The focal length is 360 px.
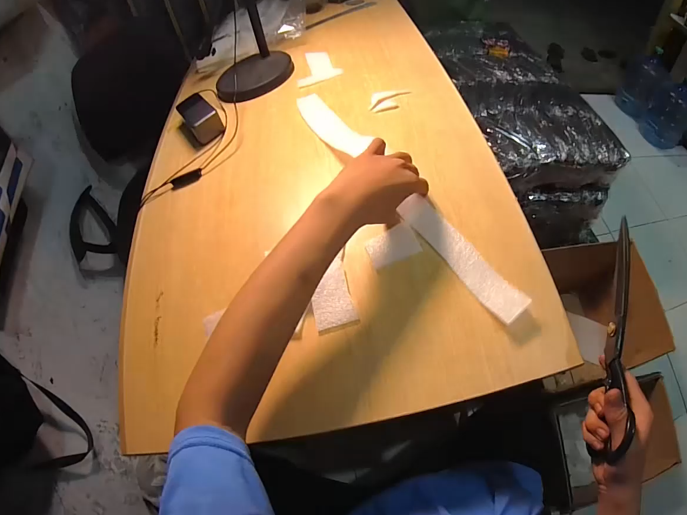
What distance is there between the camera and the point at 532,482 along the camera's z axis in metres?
0.40

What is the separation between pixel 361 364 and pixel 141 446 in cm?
30.2

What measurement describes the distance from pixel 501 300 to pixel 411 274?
10.6 cm

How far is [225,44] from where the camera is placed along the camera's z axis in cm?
79.9

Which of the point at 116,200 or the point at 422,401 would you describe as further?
the point at 116,200

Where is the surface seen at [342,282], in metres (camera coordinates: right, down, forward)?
(-0.001, 0.028, 0.414)

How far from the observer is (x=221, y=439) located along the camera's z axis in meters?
0.23

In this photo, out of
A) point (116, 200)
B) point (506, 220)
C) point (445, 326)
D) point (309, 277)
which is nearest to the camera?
point (309, 277)

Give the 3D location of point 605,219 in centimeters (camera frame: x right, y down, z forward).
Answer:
(113.2, -20.7, 128.1)

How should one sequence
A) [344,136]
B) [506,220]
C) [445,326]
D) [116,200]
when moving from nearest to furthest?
1. [445,326]
2. [506,220]
3. [344,136]
4. [116,200]

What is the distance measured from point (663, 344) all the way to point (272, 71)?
1142 mm

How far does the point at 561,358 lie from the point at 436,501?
9.36 inches

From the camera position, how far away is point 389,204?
36.9 centimetres

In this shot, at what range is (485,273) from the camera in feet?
1.27

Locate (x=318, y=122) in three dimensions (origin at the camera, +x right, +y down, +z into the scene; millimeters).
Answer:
(-48, -217, 557)

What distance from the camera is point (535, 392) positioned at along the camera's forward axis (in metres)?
0.64

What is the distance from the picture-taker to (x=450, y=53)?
96.3 centimetres

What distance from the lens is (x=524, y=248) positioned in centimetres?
39.4

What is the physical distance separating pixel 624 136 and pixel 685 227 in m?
0.65

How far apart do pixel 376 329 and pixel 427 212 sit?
0.16m

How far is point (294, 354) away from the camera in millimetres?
385

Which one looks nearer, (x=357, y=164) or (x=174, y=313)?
(x=357, y=164)

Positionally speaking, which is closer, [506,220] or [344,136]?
[506,220]
